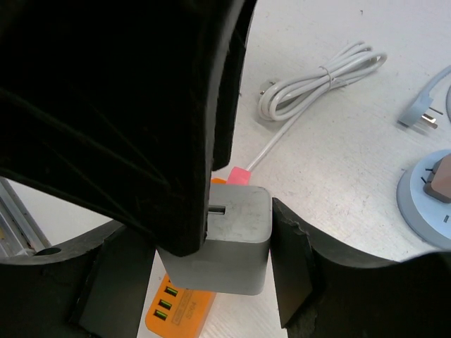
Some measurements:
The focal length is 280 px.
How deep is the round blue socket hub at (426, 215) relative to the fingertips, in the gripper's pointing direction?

About 5.3 cm

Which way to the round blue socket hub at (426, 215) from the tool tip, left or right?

Right

